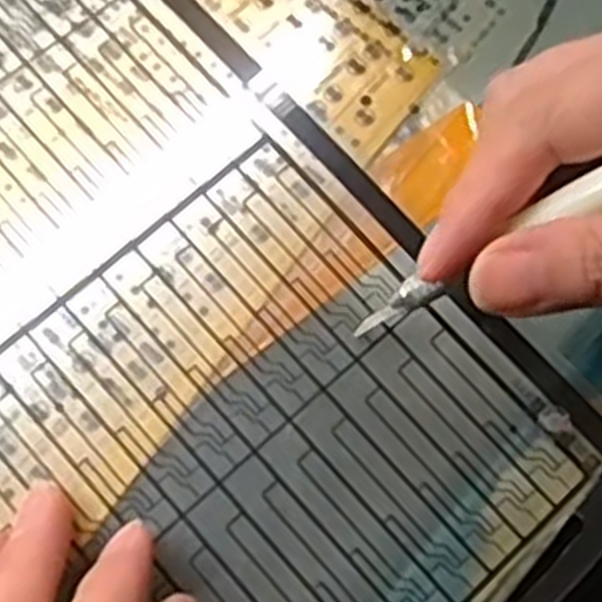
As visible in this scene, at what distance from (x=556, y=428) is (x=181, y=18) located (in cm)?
15.2

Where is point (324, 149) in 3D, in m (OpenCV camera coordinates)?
(0.006, -0.041, 0.281)

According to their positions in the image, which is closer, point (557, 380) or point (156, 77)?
point (557, 380)

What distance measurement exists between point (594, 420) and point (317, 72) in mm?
120

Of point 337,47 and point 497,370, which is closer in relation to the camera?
point 497,370

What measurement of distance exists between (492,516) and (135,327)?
100mm

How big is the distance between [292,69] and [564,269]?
0.347 feet

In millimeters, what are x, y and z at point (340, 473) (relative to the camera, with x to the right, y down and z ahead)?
(10, 42, 260)

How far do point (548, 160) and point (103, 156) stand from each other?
0.122m

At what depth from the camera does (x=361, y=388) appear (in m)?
0.265

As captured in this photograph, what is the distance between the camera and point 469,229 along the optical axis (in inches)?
9.15

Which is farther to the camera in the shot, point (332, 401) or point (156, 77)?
point (156, 77)

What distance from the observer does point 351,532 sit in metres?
0.256

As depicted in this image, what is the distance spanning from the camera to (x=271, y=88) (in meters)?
0.287

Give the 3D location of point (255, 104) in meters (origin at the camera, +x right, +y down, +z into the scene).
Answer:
(-0.012, -0.053, 0.286)

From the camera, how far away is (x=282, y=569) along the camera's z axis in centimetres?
25.6

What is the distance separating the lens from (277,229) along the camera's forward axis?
0.276 meters

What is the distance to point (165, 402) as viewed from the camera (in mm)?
267

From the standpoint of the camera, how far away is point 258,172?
281mm

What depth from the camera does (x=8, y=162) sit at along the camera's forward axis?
0.288 meters

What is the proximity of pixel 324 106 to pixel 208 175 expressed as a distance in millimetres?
36
